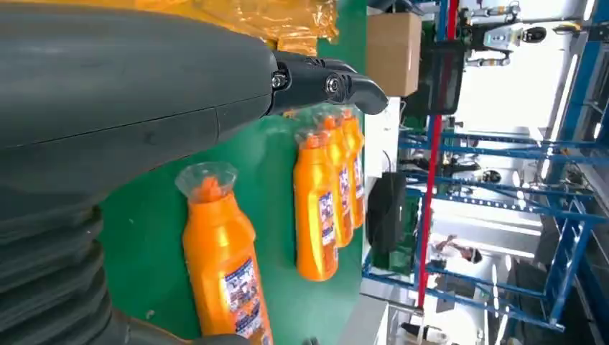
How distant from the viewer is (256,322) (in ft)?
1.151

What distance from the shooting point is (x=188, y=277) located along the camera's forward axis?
0.339 m

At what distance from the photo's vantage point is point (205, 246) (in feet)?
0.981

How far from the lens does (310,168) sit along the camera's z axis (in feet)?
1.614
